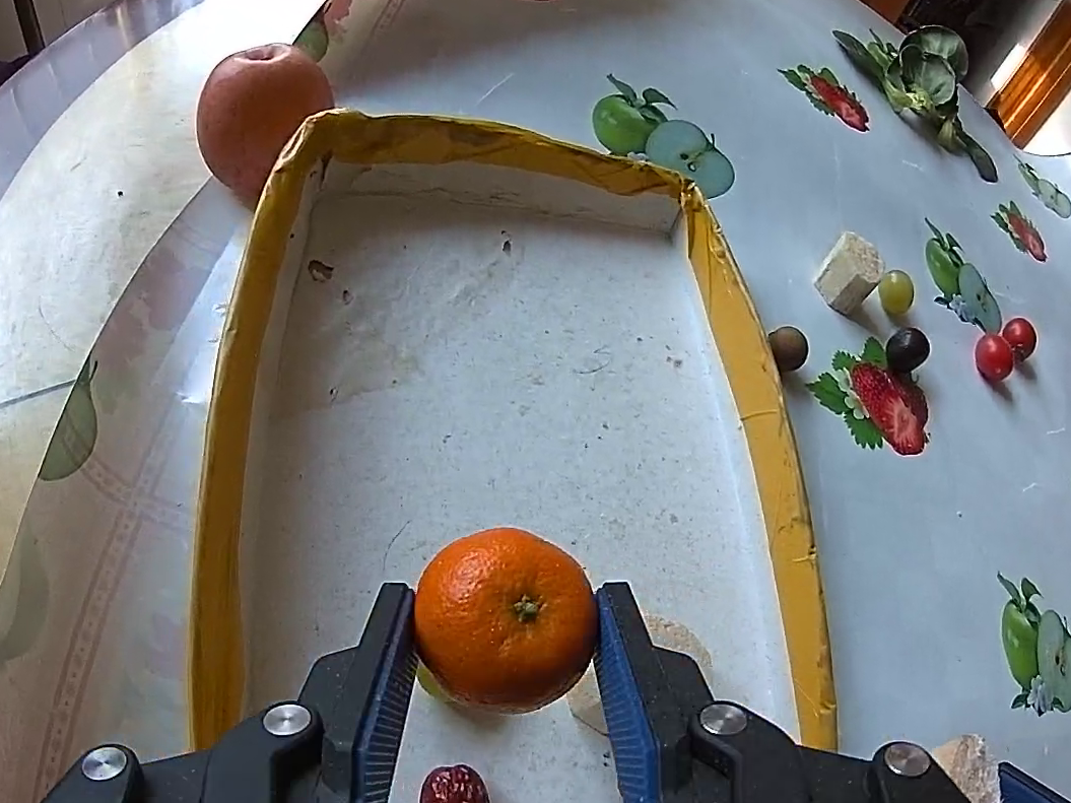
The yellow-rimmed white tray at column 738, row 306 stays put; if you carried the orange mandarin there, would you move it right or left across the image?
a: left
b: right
b: right
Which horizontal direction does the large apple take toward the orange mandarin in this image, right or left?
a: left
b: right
b: right
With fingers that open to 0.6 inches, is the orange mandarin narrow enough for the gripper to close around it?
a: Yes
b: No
b: No
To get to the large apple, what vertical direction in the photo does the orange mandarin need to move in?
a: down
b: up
b: up
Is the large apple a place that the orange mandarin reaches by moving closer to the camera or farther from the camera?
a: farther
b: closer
a: farther
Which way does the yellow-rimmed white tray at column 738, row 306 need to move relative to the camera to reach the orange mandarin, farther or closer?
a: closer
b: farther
a: closer
